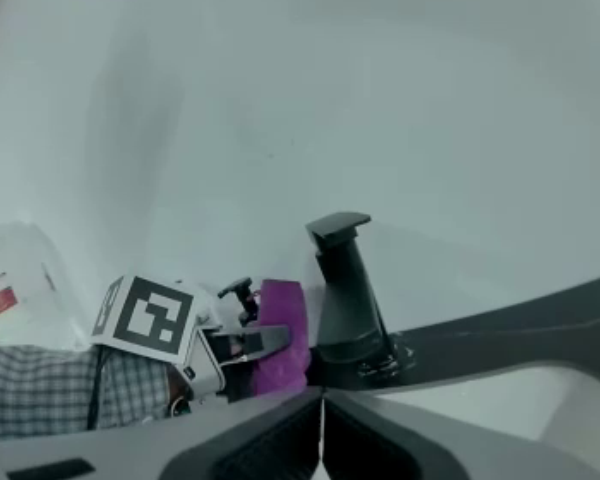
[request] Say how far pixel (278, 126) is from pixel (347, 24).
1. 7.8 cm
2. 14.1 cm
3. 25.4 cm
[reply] 2
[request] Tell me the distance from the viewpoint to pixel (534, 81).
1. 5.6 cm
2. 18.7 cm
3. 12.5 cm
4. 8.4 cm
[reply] 2
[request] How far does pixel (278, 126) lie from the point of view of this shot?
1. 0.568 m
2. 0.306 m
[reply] 2
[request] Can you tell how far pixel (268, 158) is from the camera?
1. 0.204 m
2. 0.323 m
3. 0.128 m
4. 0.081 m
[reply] 2
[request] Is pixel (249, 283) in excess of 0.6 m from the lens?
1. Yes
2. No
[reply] 2
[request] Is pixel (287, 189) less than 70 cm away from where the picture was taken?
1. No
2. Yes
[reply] 2
